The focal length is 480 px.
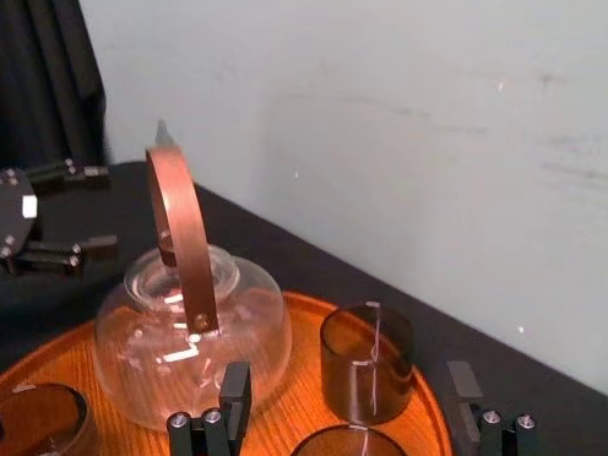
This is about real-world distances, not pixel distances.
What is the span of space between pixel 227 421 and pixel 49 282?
458 mm

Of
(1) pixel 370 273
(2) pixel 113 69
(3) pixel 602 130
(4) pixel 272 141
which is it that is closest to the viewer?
(3) pixel 602 130

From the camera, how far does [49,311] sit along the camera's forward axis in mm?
486

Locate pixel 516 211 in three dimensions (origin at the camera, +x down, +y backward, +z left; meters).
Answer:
(-0.013, -0.375, -0.170)

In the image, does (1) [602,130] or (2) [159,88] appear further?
(2) [159,88]

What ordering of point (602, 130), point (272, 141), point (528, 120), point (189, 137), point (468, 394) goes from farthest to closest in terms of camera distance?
point (189, 137), point (272, 141), point (528, 120), point (602, 130), point (468, 394)

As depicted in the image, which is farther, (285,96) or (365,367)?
(285,96)

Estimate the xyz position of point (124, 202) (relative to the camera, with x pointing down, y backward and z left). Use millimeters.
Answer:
(-37, -726, 264)

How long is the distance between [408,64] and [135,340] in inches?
12.17

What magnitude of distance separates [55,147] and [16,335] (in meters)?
0.62

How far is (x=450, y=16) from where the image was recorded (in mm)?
371

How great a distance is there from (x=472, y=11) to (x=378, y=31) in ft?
0.32

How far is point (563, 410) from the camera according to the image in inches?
13.41

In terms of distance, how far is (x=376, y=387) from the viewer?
1.054 feet

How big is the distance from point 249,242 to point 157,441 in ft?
0.97

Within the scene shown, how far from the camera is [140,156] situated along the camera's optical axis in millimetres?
946

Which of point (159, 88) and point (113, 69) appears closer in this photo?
point (159, 88)

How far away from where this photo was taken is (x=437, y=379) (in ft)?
1.23

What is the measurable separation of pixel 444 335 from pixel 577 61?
0.795ft

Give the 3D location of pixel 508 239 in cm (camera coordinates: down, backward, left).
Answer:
(1.0, -38.9, -16.9)

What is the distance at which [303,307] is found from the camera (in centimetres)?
45.1

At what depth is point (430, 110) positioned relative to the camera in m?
0.41

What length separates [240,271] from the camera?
1.227ft
